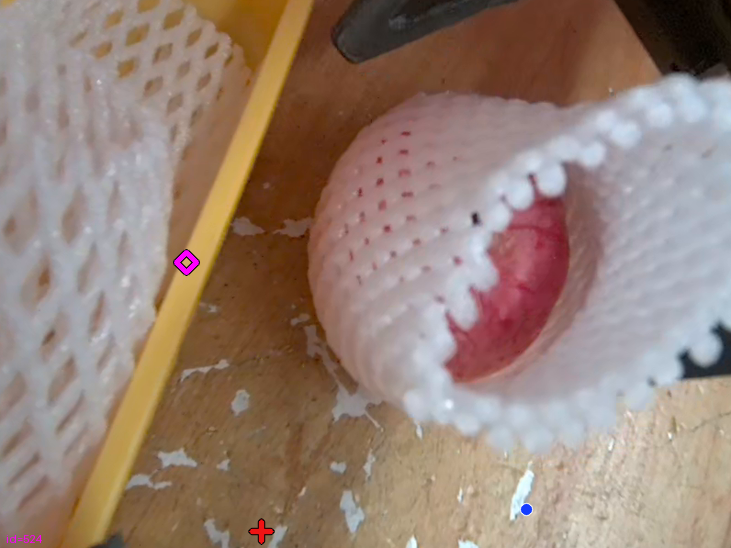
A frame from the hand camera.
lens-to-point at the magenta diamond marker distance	13.2 centimeters
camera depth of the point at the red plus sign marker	18.2 centimeters
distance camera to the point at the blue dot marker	19.2 centimeters
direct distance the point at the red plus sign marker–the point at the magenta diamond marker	8.6 centimeters
